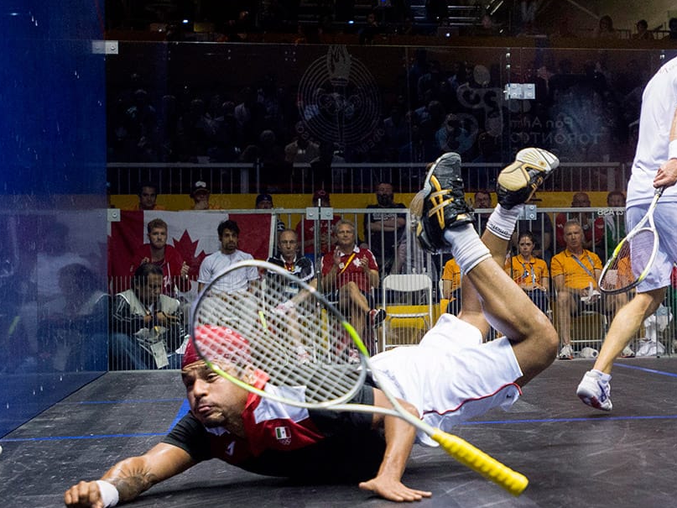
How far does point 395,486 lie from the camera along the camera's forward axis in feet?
5.59

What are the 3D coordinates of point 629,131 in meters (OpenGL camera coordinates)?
(2.58, 1.09, -7.19)

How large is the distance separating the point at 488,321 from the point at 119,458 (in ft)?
3.73

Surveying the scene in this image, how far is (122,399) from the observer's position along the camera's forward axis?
384cm

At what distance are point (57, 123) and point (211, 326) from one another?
2.61 m

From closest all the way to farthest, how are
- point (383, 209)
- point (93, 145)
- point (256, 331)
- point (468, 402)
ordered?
point (256, 331) → point (468, 402) → point (93, 145) → point (383, 209)

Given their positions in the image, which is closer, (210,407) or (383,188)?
(210,407)

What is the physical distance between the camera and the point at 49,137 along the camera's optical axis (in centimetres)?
370

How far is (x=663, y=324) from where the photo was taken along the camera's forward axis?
5627 millimetres

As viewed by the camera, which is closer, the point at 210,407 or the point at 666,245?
the point at 210,407

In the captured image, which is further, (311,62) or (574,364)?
(311,62)

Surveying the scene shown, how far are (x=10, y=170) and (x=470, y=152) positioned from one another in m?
4.66

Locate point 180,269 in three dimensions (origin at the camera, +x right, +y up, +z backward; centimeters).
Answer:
(-107, -11, -557)

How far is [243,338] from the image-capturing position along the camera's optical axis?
1609mm

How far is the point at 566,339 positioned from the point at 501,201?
3.59m

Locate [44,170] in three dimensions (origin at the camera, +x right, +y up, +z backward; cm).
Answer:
(-128, 36, -360)

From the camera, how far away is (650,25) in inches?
338

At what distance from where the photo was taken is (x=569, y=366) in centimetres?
487

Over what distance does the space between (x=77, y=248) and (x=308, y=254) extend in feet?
6.03

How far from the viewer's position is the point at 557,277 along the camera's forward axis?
576cm

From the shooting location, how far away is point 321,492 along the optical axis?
6.06ft

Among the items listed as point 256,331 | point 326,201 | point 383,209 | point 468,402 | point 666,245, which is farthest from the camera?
point 326,201

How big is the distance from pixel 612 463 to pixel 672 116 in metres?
1.38
